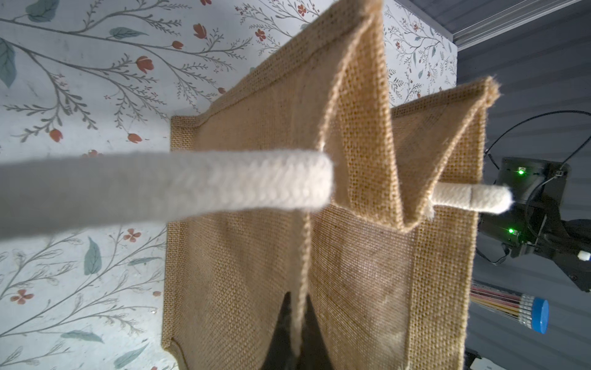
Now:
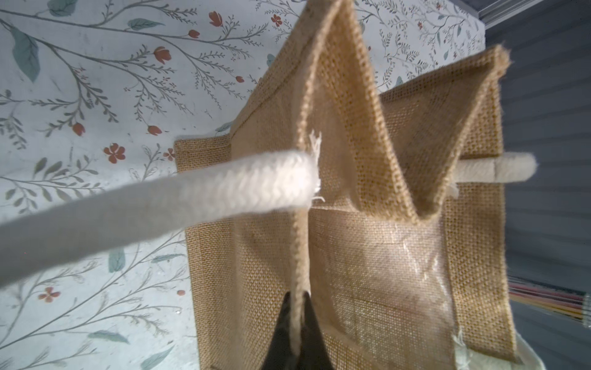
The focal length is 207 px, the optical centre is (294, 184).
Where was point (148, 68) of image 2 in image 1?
[129, 77]
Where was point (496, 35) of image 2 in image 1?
[467, 58]
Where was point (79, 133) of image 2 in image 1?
[57, 139]
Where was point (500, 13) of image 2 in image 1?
[472, 37]
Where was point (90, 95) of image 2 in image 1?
[69, 102]
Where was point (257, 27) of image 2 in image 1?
[241, 40]
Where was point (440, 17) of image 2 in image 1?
[417, 38]
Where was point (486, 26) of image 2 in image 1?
[458, 48]
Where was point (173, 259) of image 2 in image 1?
[150, 262]
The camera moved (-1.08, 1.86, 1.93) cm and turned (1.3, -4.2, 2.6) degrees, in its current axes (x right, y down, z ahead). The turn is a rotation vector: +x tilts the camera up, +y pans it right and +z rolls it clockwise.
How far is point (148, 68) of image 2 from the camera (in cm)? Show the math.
In image 1: (129, 77)
Lens distortion: small, but non-square pixels can throw off triangulation
Depth by eye ≈ 21.1 cm
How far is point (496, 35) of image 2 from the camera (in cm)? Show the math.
In image 1: (467, 58)
Lens distortion: small, but non-square pixels can throw off triangulation
Depth by eye ≈ 56.5 cm
